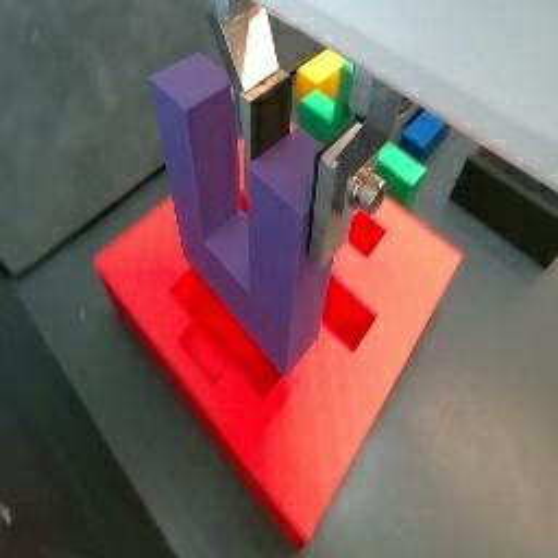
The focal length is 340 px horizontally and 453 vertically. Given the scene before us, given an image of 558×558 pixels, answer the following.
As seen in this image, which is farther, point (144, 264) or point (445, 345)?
point (445, 345)

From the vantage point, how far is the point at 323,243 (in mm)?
130

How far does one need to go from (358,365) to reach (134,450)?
0.593 ft

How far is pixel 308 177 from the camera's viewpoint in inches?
5.38

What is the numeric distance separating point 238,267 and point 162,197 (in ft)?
0.770

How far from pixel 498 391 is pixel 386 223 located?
15.1 cm

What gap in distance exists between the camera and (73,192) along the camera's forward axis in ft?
1.167

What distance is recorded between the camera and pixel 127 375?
295mm

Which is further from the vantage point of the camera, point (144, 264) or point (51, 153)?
point (51, 153)

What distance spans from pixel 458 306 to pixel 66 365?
37.6cm

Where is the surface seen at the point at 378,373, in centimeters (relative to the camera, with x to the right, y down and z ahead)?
(7.7, 5.1, 24.9)

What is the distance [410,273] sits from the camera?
29.3 centimetres

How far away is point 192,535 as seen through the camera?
0.242 meters

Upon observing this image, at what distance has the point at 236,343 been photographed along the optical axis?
279 mm

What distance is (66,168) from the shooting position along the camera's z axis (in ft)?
1.151

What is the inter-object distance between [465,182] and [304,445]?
316mm

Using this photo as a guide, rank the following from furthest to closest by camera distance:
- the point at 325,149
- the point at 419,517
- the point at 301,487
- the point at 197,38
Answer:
1. the point at 197,38
2. the point at 419,517
3. the point at 301,487
4. the point at 325,149

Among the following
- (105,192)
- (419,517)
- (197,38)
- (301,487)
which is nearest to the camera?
(301,487)

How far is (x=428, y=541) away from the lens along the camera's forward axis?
0.248 meters

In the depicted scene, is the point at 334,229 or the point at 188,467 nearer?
the point at 334,229

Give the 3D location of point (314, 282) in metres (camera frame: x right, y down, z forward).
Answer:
(0.021, 0.000, 0.167)

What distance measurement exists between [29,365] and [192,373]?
123mm

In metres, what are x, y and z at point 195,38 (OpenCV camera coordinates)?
(-0.098, -0.232, 0.431)
